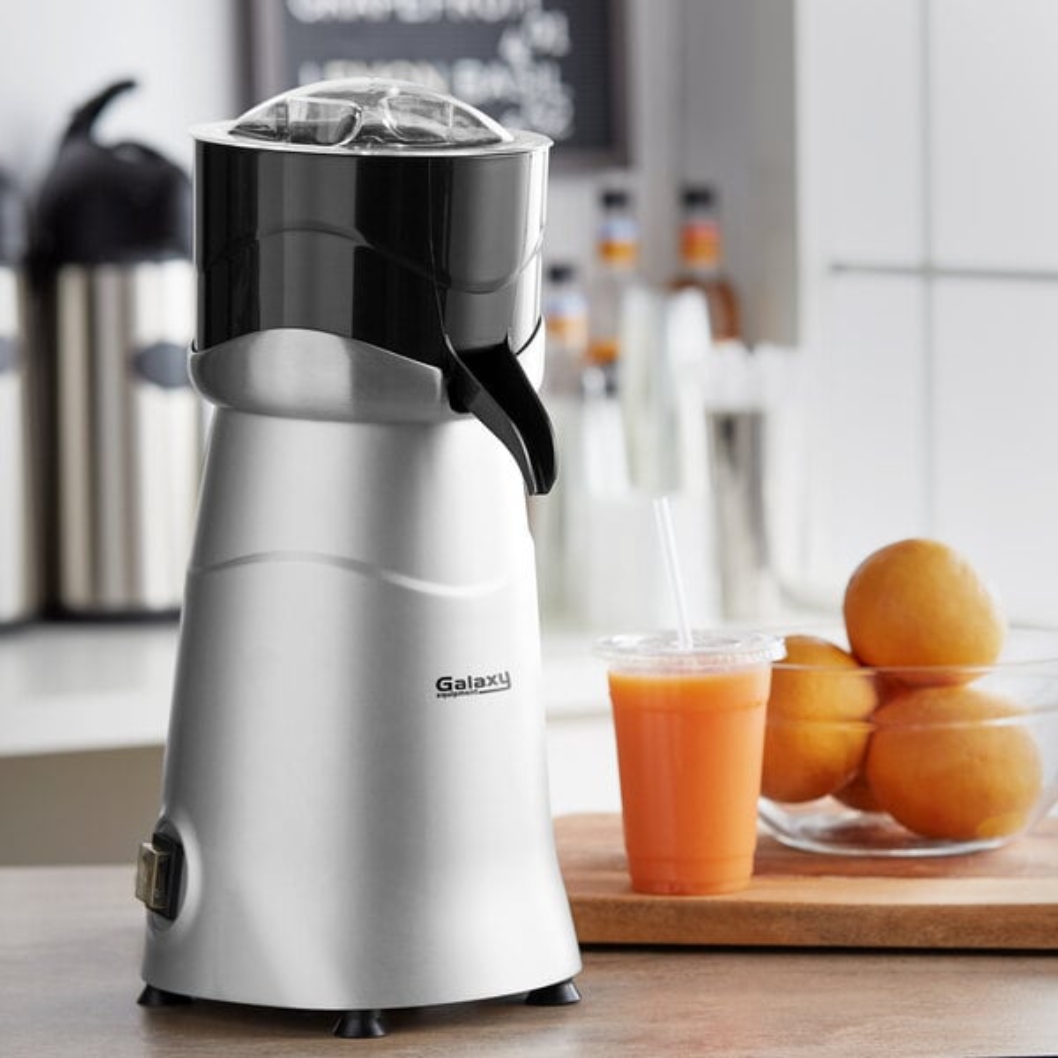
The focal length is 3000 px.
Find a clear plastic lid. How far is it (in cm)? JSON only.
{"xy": [369, 117], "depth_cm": 119.3}
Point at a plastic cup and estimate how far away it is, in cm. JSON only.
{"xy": [688, 755], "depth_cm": 127.8}
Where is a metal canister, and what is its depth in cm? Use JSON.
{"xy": [119, 372], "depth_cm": 238.4}
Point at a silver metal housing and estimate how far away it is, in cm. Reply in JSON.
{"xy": [355, 700], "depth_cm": 117.9}
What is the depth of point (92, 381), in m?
2.395
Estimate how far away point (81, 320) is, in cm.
237.9
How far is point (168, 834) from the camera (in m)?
1.214
